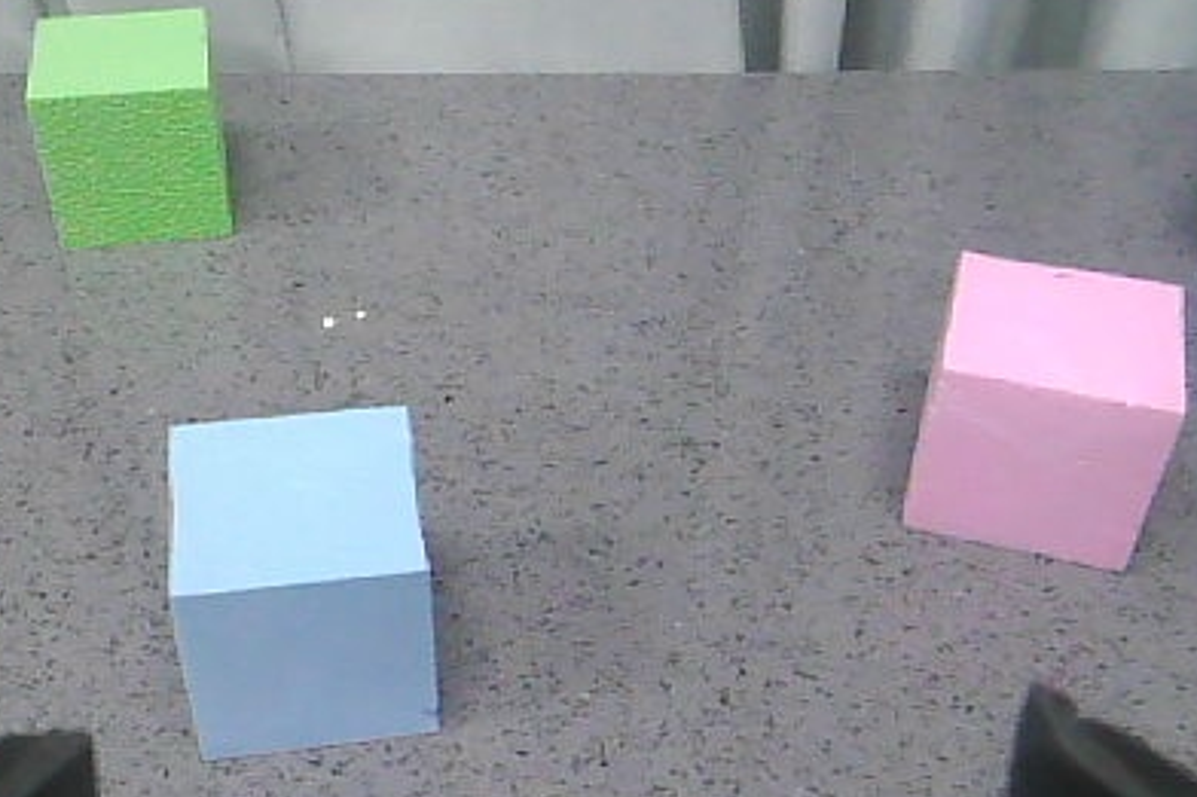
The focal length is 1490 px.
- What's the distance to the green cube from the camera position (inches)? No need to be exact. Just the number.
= 20
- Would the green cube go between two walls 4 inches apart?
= yep
